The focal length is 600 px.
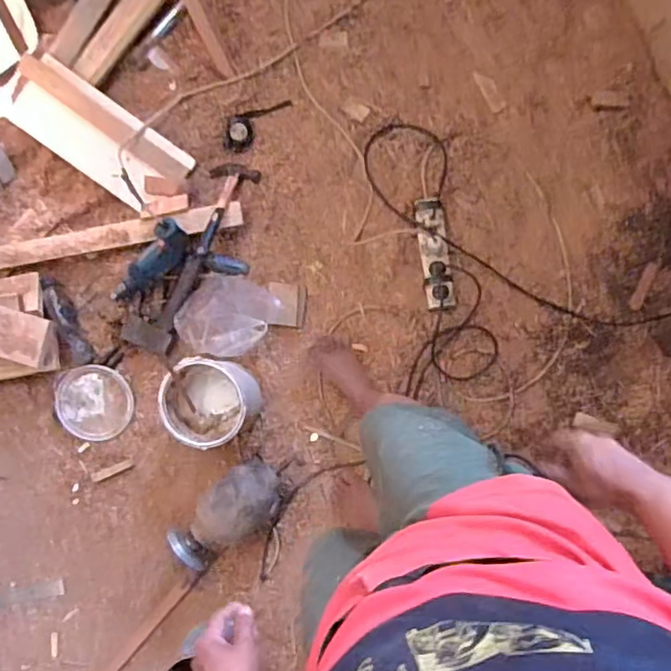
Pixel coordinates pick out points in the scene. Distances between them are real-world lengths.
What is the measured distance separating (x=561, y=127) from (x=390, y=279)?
566 mm

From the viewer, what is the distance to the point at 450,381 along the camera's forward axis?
1.413m

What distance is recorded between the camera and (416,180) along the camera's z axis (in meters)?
1.469

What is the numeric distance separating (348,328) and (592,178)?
0.694 metres

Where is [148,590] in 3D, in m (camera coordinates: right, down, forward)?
(-0.475, 0.649, 1.428)

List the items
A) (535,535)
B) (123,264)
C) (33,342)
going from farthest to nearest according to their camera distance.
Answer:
(123,264) > (33,342) > (535,535)

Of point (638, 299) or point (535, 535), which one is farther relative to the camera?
point (638, 299)

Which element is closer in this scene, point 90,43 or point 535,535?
point 535,535

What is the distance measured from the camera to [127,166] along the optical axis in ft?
4.761

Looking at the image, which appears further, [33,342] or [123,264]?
[123,264]

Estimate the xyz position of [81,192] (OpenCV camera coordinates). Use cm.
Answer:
(-63.0, -34.3, 152.1)

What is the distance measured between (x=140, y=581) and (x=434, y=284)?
1031 millimetres

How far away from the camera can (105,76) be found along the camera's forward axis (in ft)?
5.094

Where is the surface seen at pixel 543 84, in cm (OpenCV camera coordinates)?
(50.2, -59.6, 155.9)

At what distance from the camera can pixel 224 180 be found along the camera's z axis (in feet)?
4.873

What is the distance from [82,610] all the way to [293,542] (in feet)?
1.891

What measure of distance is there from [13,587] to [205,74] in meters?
1.364

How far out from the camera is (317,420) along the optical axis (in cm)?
141.8

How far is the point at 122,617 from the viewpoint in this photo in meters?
1.420

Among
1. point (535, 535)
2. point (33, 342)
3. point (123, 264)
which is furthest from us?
point (123, 264)

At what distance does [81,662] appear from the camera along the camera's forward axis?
55.21 inches

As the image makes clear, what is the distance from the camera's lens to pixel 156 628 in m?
1.415

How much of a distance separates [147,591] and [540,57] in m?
1.639
